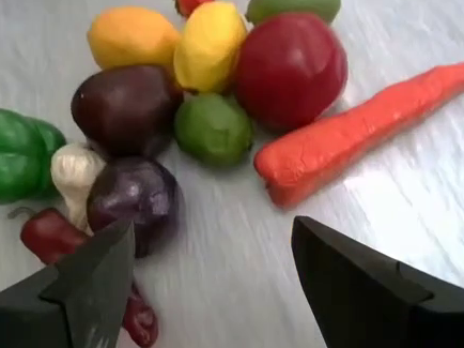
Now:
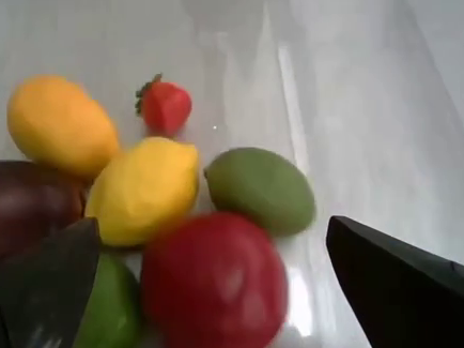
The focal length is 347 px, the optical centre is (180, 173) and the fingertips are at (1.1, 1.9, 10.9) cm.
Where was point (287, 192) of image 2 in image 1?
out of view
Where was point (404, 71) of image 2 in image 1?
out of view
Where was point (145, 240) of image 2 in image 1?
[227, 74]
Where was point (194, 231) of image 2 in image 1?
[261, 34]
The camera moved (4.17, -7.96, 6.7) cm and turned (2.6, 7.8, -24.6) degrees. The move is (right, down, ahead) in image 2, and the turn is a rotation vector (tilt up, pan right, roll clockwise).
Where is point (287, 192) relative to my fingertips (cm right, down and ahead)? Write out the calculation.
Match in image 1: out of view, so can't triangulate
Depth ≈ 17.0 cm
Right of the camera = (x − centre x) × depth ÷ focal length = (287 − 180) × 17.0 ÷ 347 = 5.2 cm
Down from the camera = (y − centre y) × depth ÷ focal length = (192 − 173) × 17.0 ÷ 347 = 0.9 cm
Offset = (right, down, depth) − fingertips = (5.2, 0.9, 17.0) − (1.1, 1.9, 10.9) = (4.1, -1.0, 6.1) cm
Between the fingers? no
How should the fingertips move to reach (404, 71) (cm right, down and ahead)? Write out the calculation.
Match in image 1: out of view, so can't triangulate
Depth ≈ 24.1 cm
Right of the camera ≈ 15.8 cm
Down from the camera ≈ -7.2 cm
Offset = (right, down, depth) − fingertips = (15.8, -7.2, 24.1) − (1.1, 1.9, 10.9) = (14.7, -9.1, 13.2) cm
Between the fingers? no
